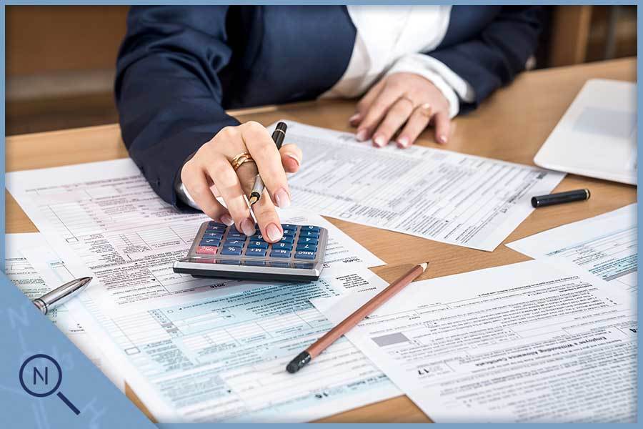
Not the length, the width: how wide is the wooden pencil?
0.8 cm.

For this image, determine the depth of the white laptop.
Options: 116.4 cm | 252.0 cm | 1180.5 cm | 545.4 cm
116.4 cm

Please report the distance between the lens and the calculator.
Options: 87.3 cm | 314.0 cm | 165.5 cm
87.3 cm

